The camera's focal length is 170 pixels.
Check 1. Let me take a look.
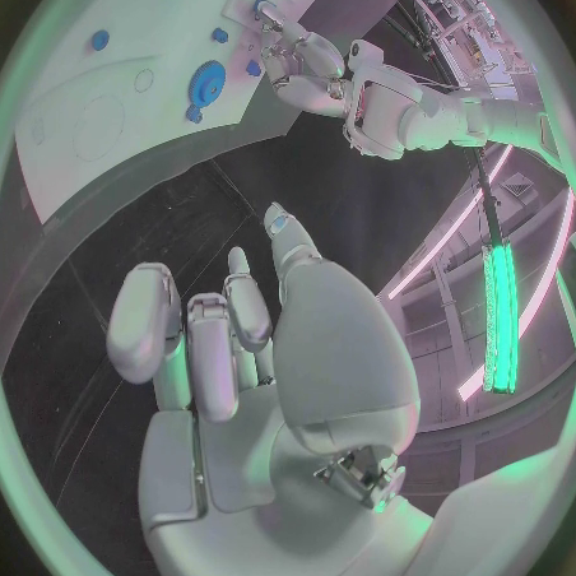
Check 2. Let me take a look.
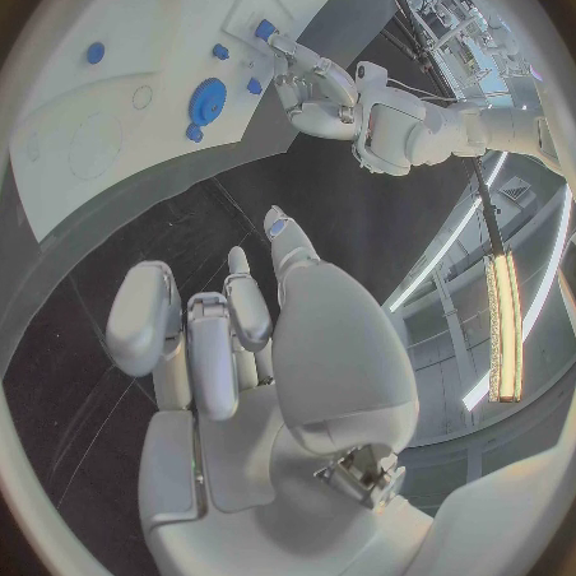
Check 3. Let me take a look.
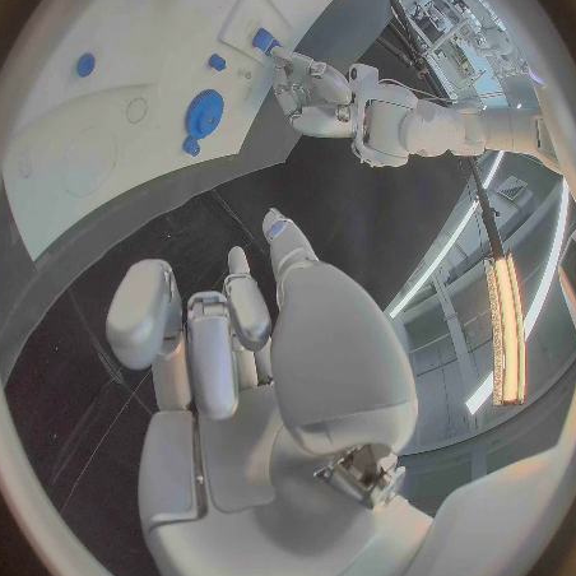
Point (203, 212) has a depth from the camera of 769 mm.
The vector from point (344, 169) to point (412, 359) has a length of 2757 mm.
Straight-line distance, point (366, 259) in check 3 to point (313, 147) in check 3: 638 mm.
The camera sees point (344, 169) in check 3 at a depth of 834 mm.
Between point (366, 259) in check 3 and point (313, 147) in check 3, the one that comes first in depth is point (313, 147) in check 3.
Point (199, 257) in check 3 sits 750 mm from the camera.
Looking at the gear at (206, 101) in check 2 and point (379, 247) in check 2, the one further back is point (379, 247) in check 2.
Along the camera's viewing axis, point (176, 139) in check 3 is 169 mm out.
